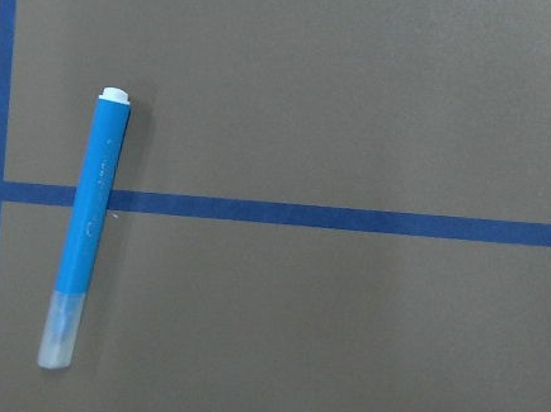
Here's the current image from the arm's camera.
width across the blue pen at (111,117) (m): 0.015
